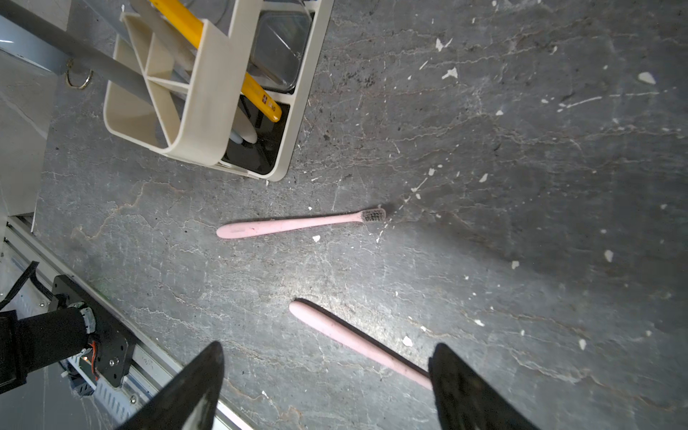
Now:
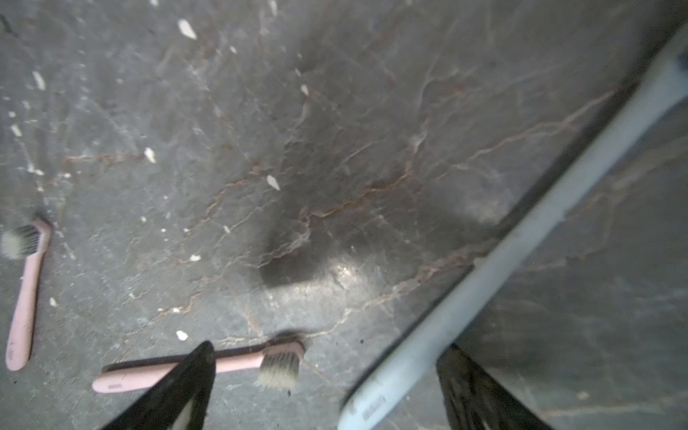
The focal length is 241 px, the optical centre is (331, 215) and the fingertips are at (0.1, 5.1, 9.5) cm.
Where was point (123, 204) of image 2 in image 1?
[461, 260]
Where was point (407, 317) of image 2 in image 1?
out of view
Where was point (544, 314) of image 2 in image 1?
out of view
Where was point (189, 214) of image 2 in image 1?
[505, 305]
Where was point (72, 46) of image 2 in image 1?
[528, 193]
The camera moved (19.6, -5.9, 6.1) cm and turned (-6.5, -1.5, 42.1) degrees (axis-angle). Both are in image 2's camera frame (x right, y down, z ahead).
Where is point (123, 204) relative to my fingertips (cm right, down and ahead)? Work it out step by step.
In image 1: (461, 260)
Lens distortion: small
With the camera's turn undone = (461, 260) rotated by (6.5, 1.5, -42.1) degrees = (457, 132)
Parallax in x = 457 - 123 = 334 px
Pixels from centre = 457 - 331 = 126 px
Depth = (focal length · move right - pixels from centre · move ahead) / parallax = (241 · 19.6 - 126 · 6.1) / 334 = (4723.6 - 768.6) / 334 = 3955 / 334 = 11.8 cm
Right of the camera = (x - centre x) · depth / focal length = (123 - 331) · 11.8 / 241 = -10.2 cm
Down from the camera = (y - centre y) · depth / focal length = (204 - 215) · 11.8 / 241 = -0.5 cm
Offset = (right, down, depth) - fingertips = (-10.2, -0.5, 11.8) - (0.1, 5.1, 9.5) = (-10.3, -5.6, 2.3) cm
Would closing now pinch that exact spot? no
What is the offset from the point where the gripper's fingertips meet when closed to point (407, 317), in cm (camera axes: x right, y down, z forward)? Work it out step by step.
In image 1: out of view, so can't triangulate
Depth by eye ≈ 9.7 cm
Right of the camera ≈ 3.1 cm
Down from the camera ≈ 3.8 cm
Offset = (right, down, depth) - fingertips = (3.1, 3.8, 9.7) - (0.1, 5.1, 9.5) = (3.0, -1.3, 0.2) cm
Would closing now pinch that exact spot? maybe
